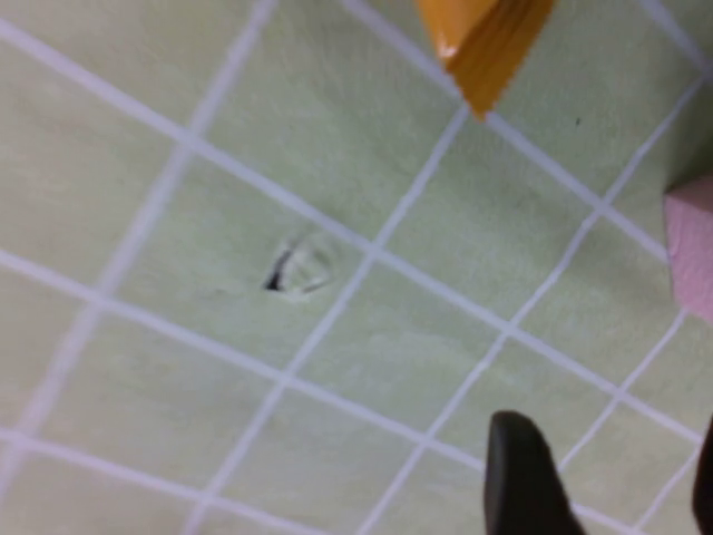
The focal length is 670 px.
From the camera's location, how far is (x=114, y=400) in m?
0.157

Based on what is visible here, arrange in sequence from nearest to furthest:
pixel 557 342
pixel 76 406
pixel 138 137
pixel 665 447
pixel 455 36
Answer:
pixel 455 36 → pixel 138 137 → pixel 76 406 → pixel 557 342 → pixel 665 447

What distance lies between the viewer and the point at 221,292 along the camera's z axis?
15.3cm

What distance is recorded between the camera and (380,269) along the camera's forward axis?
0.163m

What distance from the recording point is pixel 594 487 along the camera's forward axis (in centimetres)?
21.9

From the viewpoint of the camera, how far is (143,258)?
0.145m

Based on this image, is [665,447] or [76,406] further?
[665,447]

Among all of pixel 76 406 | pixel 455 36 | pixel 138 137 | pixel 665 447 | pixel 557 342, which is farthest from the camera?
pixel 665 447

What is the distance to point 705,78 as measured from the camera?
0.167 m

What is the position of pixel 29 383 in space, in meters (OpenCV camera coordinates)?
(-0.071, 0.022, 0.150)

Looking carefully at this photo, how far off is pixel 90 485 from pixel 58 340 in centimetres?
4.1

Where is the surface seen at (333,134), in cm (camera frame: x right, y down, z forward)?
(-0.5, -3.2, 14.5)

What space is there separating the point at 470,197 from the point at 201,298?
68 mm

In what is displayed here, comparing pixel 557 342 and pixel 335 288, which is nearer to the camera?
pixel 335 288

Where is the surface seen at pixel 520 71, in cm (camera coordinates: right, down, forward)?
(3.7, -4.7, 15.2)

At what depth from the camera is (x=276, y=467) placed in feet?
0.587

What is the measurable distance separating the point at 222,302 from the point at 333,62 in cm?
5.8

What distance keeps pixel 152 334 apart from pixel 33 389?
0.028m

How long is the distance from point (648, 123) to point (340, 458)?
117 mm

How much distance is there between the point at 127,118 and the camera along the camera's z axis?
0.132m

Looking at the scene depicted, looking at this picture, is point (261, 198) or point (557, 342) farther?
point (557, 342)

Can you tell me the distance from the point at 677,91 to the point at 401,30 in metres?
0.074

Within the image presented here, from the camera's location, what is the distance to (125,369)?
0.155 meters
